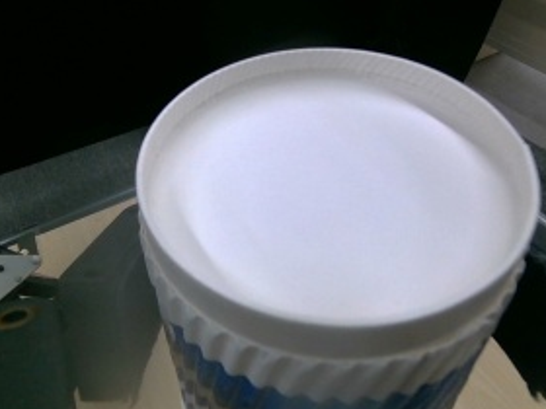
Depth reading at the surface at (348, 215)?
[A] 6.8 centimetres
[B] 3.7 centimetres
[A] 6.8 centimetres
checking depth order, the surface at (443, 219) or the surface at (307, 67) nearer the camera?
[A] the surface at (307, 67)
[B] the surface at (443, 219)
[B] the surface at (443, 219)
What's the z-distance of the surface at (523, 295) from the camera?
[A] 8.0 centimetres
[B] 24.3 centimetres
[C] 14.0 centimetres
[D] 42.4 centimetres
[A] 8.0 centimetres
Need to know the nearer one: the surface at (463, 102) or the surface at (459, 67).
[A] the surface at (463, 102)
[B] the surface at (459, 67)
[A] the surface at (463, 102)
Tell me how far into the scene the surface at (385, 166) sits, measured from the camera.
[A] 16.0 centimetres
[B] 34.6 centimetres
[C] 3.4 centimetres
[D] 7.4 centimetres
[D] 7.4 centimetres
